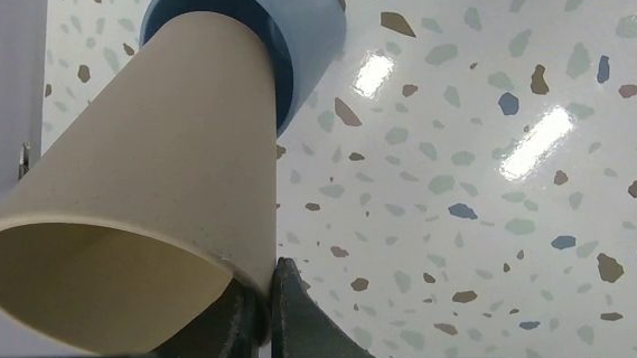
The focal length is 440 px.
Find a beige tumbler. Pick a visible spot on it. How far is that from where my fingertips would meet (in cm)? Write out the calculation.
Where the fingertips would meet: pixel (271, 261), depth: about 14.8 cm
Beige tumbler: pixel (133, 224), depth: about 9.7 cm
Forward = object depth - fingertip depth = 9.7 - 14.8 = -5.1 cm
Right of the fingertips: about -2.8 cm
Down from the fingertips: about -1.7 cm
Straight-line distance = sqrt(forward^2 + right^2 + down^2) = sqrt((-5.1)^2 + (-2.8)^2 + (-1.7)^2) = 6.1 cm
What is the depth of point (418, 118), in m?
0.314
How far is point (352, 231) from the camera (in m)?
0.383
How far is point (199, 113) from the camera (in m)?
0.134
